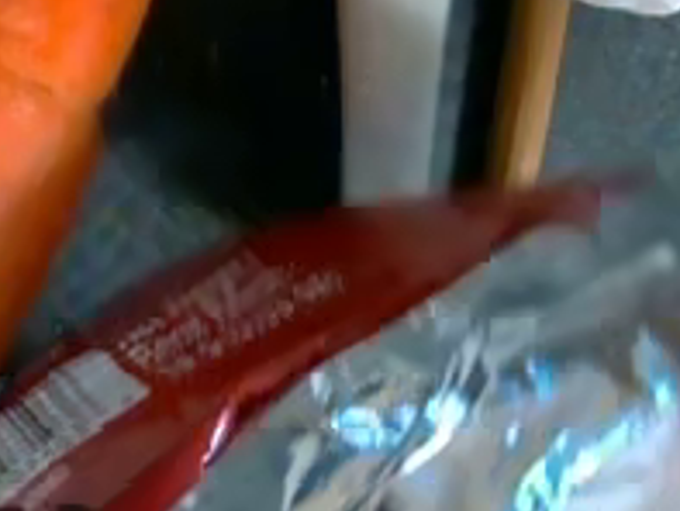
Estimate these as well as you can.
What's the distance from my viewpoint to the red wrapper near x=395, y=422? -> ~113 millimeters
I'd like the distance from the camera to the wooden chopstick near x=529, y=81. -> ~173 millimeters
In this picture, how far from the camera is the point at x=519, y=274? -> ~121 millimeters
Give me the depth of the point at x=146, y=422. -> ~113 millimeters
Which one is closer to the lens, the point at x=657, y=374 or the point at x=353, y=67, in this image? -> the point at x=657, y=374
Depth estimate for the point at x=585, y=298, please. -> ~122 millimeters
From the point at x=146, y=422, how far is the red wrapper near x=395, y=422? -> ~24 millimeters
